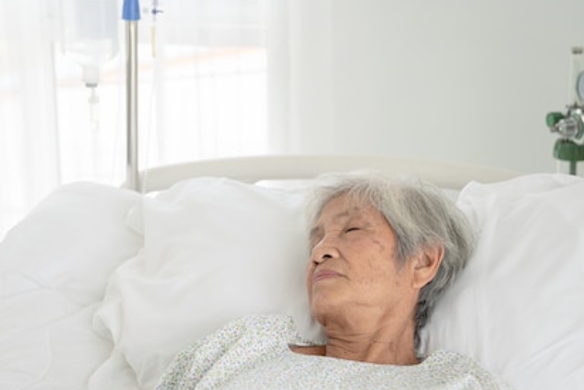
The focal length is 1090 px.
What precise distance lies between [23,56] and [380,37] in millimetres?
948

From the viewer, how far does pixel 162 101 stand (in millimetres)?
2797

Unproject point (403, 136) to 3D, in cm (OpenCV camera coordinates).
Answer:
(28, -15, 277)

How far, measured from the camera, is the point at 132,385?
1809mm

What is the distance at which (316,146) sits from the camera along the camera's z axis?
9.22ft

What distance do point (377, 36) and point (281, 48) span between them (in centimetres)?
25

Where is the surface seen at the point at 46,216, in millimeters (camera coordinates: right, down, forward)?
(-492, 43, 2171)

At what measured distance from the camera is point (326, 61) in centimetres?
274

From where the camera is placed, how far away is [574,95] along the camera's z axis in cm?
223

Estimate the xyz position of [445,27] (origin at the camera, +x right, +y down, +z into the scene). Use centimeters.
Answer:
(38, -41, 268)

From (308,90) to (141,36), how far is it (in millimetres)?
470

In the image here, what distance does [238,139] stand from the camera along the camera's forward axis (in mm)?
2832

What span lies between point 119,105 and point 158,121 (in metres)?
0.16

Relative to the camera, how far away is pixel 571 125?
85.7 inches

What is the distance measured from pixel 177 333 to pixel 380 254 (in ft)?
1.20

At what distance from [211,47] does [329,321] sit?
47.4 inches

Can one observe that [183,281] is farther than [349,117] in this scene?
No

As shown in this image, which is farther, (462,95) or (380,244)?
(462,95)

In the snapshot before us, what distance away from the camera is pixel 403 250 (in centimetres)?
178

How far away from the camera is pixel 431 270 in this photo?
1794mm

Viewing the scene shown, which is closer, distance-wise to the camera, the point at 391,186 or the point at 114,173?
the point at 391,186
